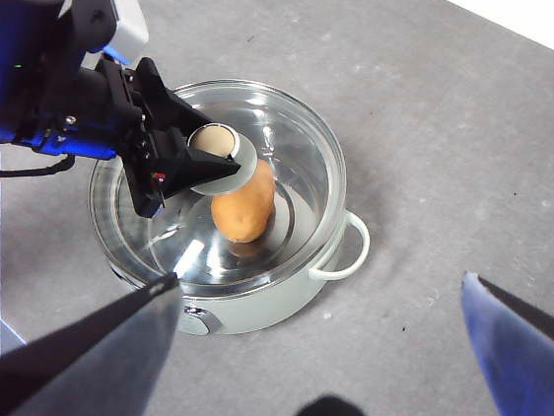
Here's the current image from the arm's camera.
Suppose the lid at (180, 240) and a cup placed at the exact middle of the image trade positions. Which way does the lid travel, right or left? right
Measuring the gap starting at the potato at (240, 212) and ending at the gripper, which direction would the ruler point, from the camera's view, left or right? right
